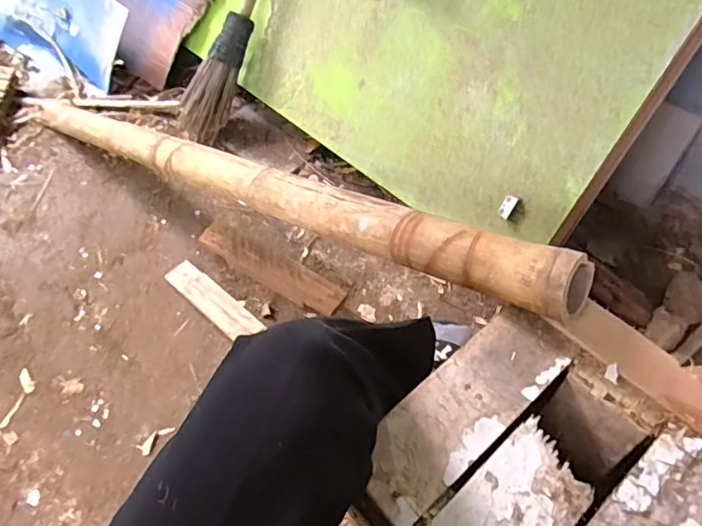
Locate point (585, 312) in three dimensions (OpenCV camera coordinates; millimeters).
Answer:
(237, 50, 551)

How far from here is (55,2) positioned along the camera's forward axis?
1487mm

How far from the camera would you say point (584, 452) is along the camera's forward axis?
21.82 inches

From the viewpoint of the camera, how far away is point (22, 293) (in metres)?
1.049

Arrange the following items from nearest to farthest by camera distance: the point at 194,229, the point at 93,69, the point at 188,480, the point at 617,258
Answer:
the point at 188,480 < the point at 617,258 < the point at 194,229 < the point at 93,69

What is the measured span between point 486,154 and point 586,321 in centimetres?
44.7

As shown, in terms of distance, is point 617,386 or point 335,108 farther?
point 335,108

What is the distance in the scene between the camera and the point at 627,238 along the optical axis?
41.76 inches

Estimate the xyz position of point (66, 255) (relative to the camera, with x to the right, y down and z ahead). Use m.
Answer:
(-0.582, -0.016, 1.110)

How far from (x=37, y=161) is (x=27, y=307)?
44.0 centimetres

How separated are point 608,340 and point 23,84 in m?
1.581

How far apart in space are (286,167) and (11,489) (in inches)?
30.45

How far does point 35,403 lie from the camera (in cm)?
90.9

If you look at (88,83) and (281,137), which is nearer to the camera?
(281,137)

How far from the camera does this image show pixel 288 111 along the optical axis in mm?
1209

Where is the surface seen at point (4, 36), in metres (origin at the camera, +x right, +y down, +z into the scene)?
(-1.034, -0.677, 1.605)

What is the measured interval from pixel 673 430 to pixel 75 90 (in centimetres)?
151.6

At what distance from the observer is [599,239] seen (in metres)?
1.061

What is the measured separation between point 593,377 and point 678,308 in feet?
1.741

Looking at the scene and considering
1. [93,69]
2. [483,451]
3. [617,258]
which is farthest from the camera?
[93,69]

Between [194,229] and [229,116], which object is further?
[229,116]

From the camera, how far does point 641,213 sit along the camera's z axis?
1.099m

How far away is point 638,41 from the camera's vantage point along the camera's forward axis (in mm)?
768
